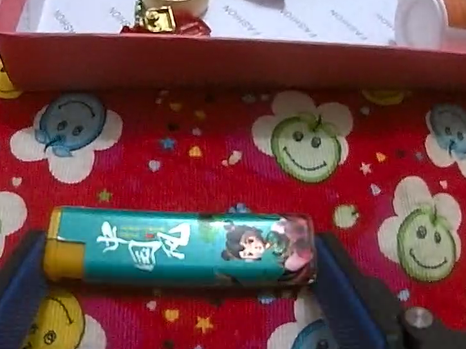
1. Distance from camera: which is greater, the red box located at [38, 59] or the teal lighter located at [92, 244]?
red box
